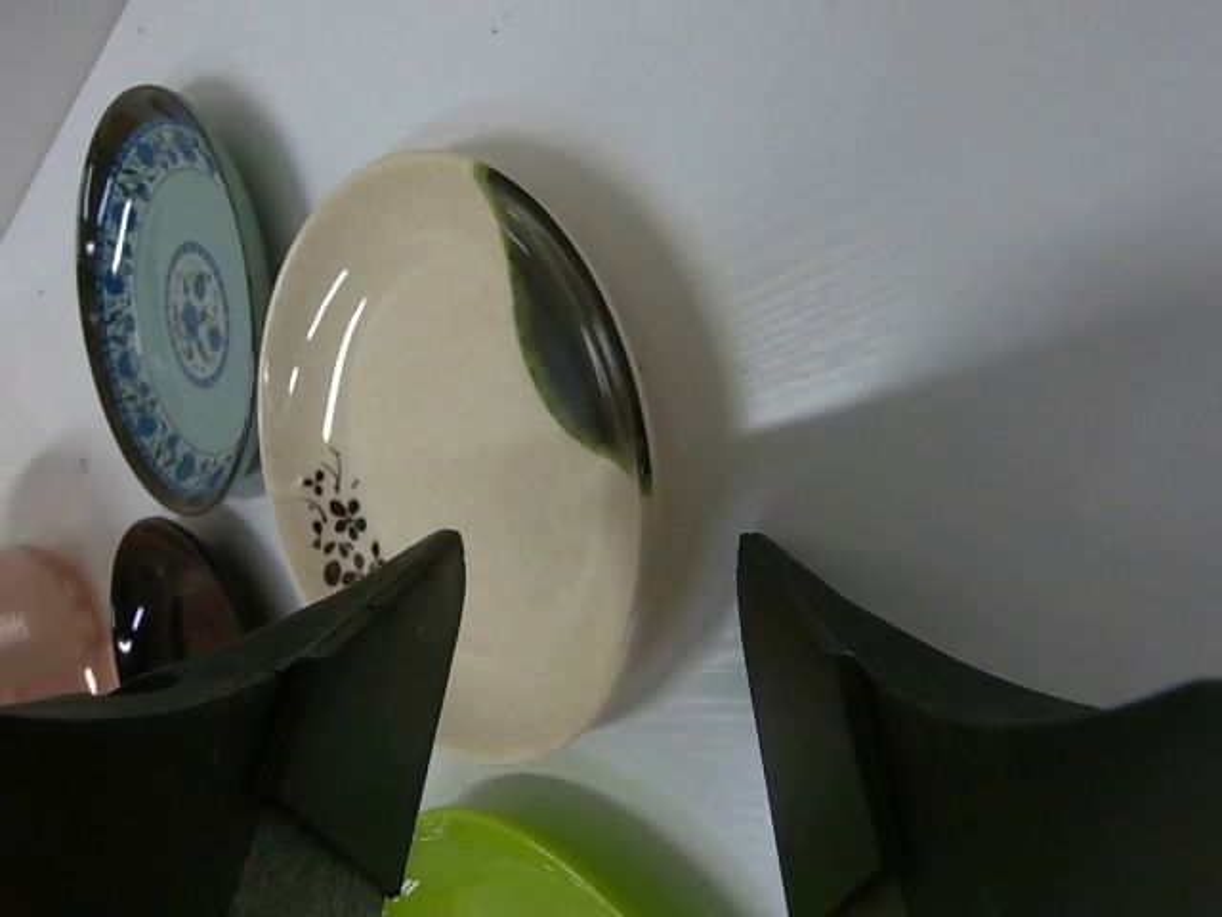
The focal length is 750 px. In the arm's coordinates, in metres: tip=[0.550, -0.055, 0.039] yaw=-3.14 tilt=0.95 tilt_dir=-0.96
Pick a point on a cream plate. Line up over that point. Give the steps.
Cream plate: at (447, 386)
Where the gripper would land: (636, 537)
Offset right in the picture: about -0.066 m
Offset up in the picture: about 0.030 m
Picture right, in the arm's axes = (cos(yaw), sin(yaw)) = (cos(-3.14), sin(-3.14)) = (-1.000, -0.002)
Picture up, in the arm's axes = (-sin(yaw), cos(yaw)) = (0.002, -1.000)
Move = offset right * picture right + offset up * picture up = -0.066 * (-1.000, -0.002) + 0.030 * (0.002, -1.000) = (0.066, -0.030) m
Goal = tip + move = (0.550, -0.055) + (0.066, -0.030) = (0.616, -0.085) m
Length of the move = sqrt(0.066^2 + (-0.030)^2) = 0.072 m
Already lined up (within 0.02 m)? 0.072 >= 0.02, so no
